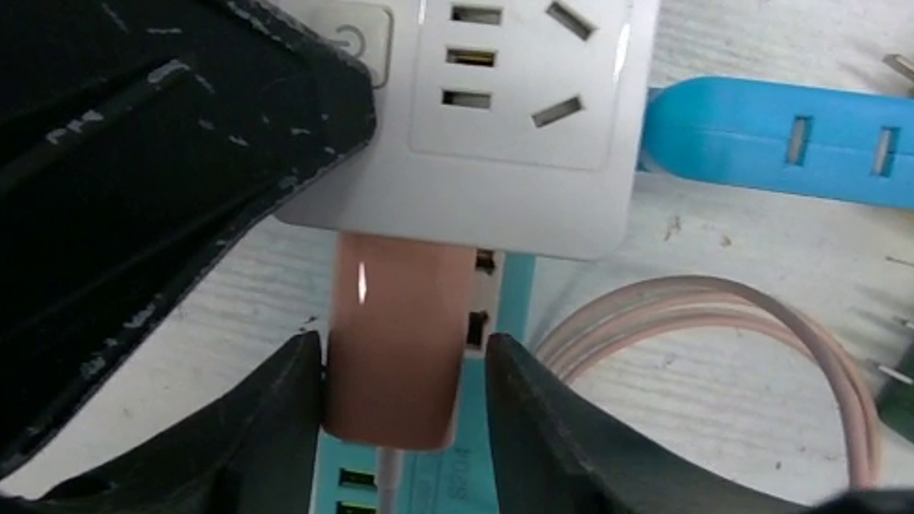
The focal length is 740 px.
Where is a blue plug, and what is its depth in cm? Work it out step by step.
Location: (815, 148)
Edge pixels: (812, 195), (825, 91)
Span in pixels = √((825 - 812)² + (195 - 91)²) = 105 px
Real span ≈ 1.6 cm
Distance = focal length × real span / span in pixels = 740 × 1.6 / 105 = 11.3 cm
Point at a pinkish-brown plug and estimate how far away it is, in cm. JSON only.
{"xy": [395, 337], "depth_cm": 13.5}
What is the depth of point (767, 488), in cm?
21.5
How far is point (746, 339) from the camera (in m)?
0.21
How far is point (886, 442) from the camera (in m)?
0.21
